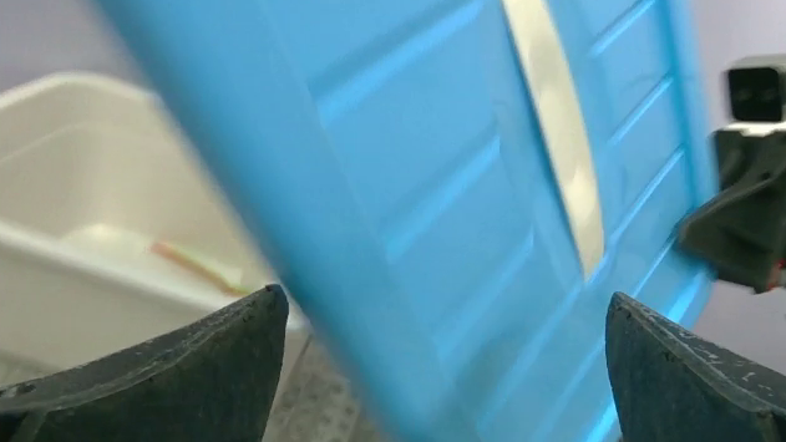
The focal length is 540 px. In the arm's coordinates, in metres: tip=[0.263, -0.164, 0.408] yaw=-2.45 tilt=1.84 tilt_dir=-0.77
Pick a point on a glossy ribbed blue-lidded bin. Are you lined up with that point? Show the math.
Glossy ribbed blue-lidded bin: pixel (320, 45)
Where the gripper would land if lowered vertically: (407, 379)
Gap right in the image ~ -0.052 m
Gap up in the image ~ 0.028 m
Image right, in the arm's axes = (cos(yaw), sin(yaw)) = (cos(-2.45), sin(-2.45)) = (-0.770, -0.638)
Image up, in the arm's axes = (-sin(yaw), cos(yaw)) = (0.638, -0.770)
Move = gap right * image right + gap up * image up = -0.052 * (-0.770, -0.638) + 0.028 * (0.638, -0.770) = (0.058, 0.012) m
Target = tip + move = (0.263, -0.164) + (0.058, 0.012) = (0.321, -0.152) m
Distance to move = sqrt(0.058**2 + 0.012**2) = 0.059 m
Lined up (within 0.02 m)? 0.059 >= 0.02, so no
